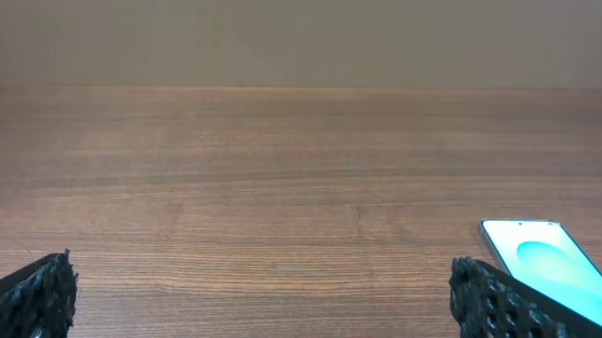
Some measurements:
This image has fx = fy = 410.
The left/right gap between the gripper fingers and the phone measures 0.216 metres right.
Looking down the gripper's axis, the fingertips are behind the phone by 0.172 metres.
